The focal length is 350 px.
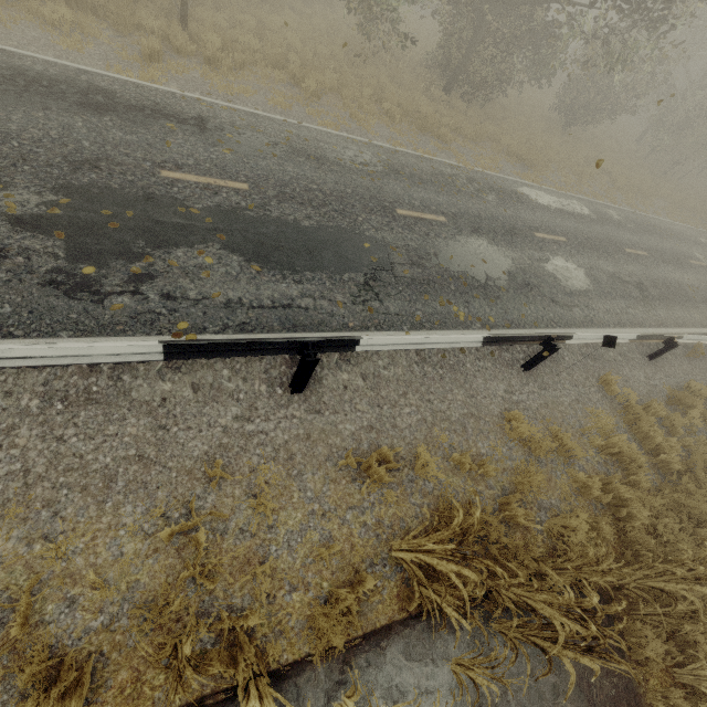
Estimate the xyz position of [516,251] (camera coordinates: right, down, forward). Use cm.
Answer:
(453, -284, 983)

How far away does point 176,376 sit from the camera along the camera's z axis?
4684 mm

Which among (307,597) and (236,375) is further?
(236,375)

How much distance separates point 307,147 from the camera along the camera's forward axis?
898cm

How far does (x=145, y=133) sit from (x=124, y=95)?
4.83ft

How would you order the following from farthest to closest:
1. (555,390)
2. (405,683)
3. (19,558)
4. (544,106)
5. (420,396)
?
(544,106), (555,390), (420,396), (405,683), (19,558)

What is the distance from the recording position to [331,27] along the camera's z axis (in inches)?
627

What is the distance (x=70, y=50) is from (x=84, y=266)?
22.9 feet

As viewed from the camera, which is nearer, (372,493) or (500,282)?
(372,493)

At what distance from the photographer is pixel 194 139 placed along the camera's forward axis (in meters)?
7.38

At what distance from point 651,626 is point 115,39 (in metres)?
16.2

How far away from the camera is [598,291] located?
10391 millimetres

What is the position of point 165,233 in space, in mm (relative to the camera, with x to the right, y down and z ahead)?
(-3022, -1923, 5672)

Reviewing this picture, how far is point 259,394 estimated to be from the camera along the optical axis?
196 inches

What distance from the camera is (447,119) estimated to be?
46.1 feet

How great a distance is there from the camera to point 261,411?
16.0ft

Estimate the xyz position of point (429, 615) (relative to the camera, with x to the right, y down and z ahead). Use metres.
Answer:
(0.94, 3.26, 4.39)

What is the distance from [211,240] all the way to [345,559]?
523 cm

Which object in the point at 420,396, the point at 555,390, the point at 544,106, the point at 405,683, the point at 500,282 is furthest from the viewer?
the point at 544,106

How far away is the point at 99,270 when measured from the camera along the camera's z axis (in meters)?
4.93

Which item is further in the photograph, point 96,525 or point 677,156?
point 677,156

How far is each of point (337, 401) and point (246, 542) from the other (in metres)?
2.21

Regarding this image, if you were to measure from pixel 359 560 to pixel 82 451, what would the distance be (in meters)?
3.37
